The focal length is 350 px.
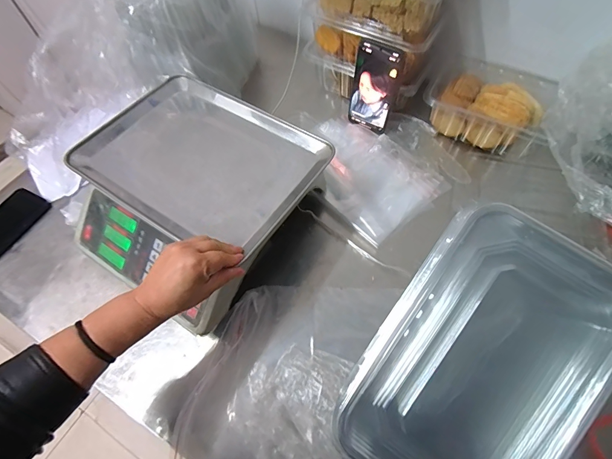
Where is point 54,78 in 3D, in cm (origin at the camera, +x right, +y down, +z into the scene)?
(-39.1, -23.6, 56.9)

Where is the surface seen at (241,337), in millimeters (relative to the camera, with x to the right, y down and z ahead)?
(-89, 153, 500)

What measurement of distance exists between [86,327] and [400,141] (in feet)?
1.836

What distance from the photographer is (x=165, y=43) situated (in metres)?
0.585

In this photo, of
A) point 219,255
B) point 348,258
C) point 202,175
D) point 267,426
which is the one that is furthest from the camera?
point 348,258

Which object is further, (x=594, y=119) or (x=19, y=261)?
(x=19, y=261)

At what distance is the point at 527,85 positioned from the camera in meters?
0.618

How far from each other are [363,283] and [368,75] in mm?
360

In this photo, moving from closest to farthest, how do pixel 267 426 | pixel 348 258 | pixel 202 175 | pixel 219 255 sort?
1. pixel 219 255
2. pixel 267 426
3. pixel 202 175
4. pixel 348 258

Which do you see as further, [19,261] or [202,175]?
[19,261]

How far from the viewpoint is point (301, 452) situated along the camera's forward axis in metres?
0.427

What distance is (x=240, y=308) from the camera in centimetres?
51.8

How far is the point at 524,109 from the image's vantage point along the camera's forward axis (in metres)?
0.599

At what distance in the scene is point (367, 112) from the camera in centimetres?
65.8

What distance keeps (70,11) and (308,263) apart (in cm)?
53.7

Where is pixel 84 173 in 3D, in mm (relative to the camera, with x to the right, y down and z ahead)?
(-319, -81, 526)

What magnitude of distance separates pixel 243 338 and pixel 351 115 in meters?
0.453

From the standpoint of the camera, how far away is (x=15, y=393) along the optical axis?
0.304m

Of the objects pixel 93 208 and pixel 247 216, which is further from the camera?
pixel 93 208

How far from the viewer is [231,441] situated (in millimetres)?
430

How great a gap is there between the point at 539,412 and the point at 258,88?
0.761m

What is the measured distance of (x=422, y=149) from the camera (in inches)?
25.41

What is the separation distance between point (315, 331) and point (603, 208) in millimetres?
408
